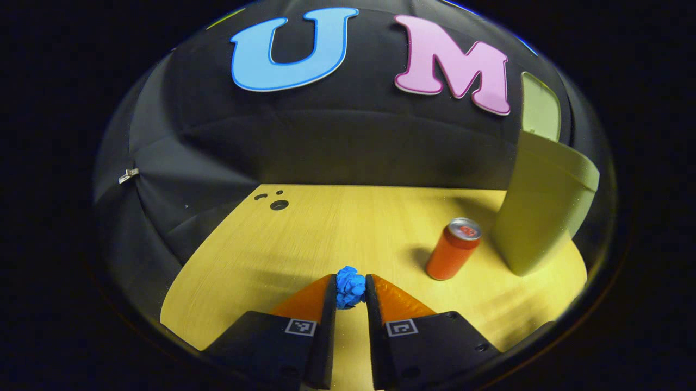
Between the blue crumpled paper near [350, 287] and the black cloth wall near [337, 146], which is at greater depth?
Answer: The black cloth wall is further away.
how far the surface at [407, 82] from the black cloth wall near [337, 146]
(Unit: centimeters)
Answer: 26.1 cm
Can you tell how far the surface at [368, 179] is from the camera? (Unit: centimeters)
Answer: The surface at [368, 179] sits about 51.6 cm away.
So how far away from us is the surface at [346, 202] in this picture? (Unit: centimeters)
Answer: 47.6 cm or so.
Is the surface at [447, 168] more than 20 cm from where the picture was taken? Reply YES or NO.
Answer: YES
